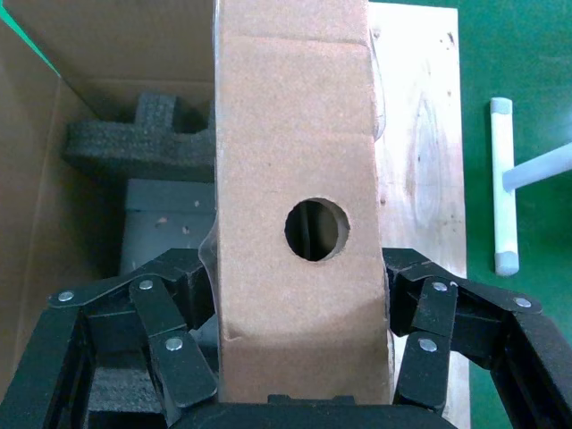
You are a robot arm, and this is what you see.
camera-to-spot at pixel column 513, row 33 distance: 125.4 cm
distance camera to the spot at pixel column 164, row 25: 34.8 cm
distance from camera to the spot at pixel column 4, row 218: 33.1 cm
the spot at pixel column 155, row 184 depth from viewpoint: 47.9 cm
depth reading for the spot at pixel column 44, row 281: 39.0 cm
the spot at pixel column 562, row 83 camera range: 125.6 cm
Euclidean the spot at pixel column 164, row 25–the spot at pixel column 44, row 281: 28.1 cm
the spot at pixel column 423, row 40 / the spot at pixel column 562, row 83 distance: 50.4 cm
